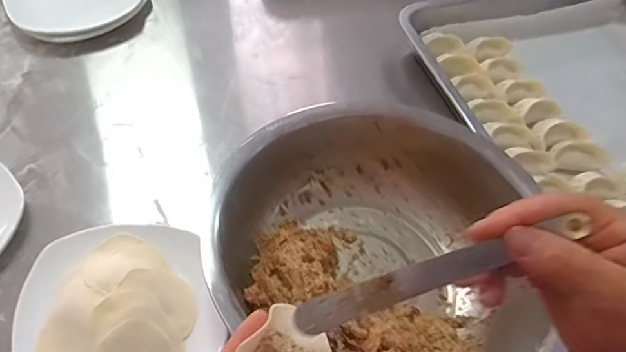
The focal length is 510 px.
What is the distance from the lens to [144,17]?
2.223 ft

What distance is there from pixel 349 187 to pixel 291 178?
0.212 feet

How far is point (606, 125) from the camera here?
0.679 m

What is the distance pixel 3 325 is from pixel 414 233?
1.296 ft

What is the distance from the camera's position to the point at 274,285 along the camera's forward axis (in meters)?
0.426

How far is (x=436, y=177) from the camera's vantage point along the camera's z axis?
1.718ft

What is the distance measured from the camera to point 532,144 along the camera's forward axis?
0.604 metres

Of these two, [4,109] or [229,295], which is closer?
[229,295]

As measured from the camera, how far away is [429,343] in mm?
436

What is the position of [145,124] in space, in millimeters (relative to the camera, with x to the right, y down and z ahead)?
(-192, -58, 563)

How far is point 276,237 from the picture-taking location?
1.486 ft

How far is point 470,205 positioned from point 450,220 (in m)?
0.023

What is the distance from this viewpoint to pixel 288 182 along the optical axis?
51.4cm

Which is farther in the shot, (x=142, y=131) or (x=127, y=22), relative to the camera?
(x=127, y=22)

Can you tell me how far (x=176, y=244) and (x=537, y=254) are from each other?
31.6cm

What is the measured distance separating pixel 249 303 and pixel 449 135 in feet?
0.785

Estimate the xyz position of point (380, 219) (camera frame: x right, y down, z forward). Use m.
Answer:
(0.063, 0.045, 0.533)

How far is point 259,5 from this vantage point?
70.9cm

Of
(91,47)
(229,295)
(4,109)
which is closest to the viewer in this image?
(229,295)

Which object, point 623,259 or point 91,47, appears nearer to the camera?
point 623,259

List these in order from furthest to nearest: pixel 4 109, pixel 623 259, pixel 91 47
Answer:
pixel 91 47, pixel 4 109, pixel 623 259

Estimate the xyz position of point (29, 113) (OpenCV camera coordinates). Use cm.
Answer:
(-33.2, -7.4, 55.5)

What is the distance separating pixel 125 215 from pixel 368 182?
251mm
